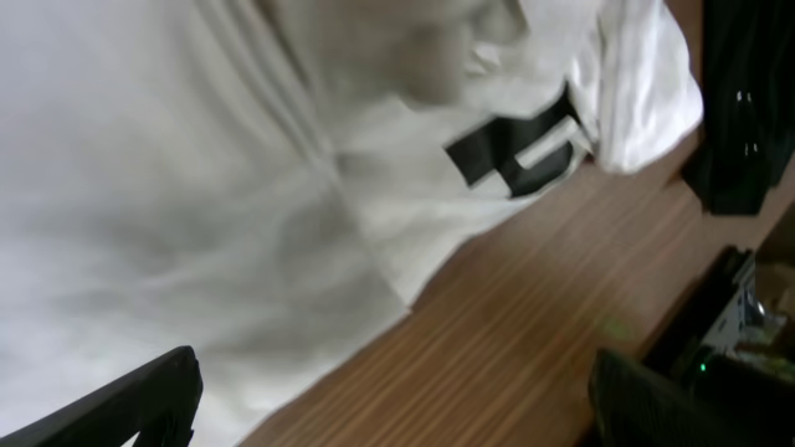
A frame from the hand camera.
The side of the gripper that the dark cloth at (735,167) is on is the right.
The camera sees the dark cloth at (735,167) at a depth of 321 millimeters.
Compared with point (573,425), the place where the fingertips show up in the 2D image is higher.
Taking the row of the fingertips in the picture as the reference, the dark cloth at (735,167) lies above it.
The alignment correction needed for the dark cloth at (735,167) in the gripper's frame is 272 millimeters right and 28 millimeters down.
